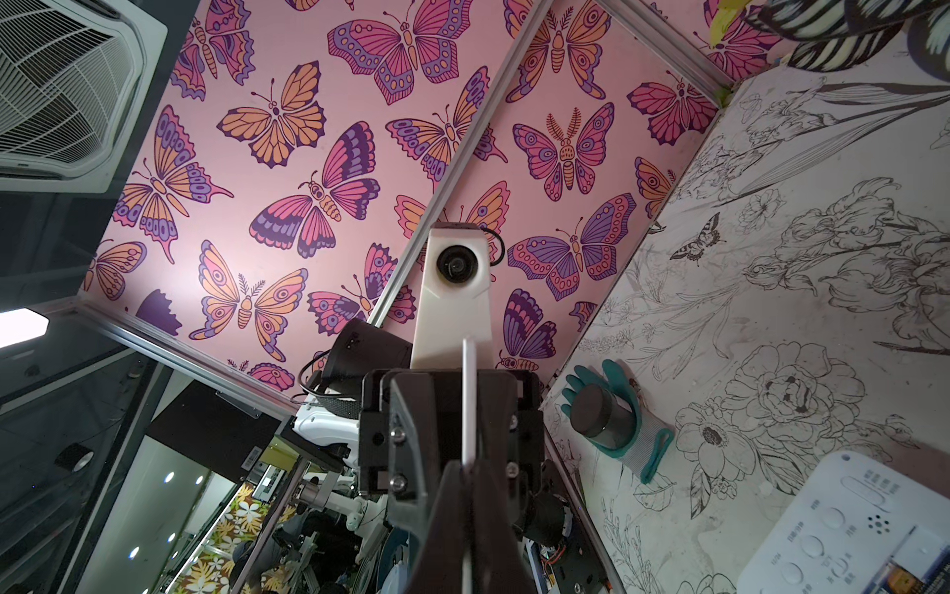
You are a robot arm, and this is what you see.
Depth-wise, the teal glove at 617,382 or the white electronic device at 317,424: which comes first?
Between the white electronic device at 317,424 and the teal glove at 617,382, the nearer to the camera turns out to be the white electronic device.
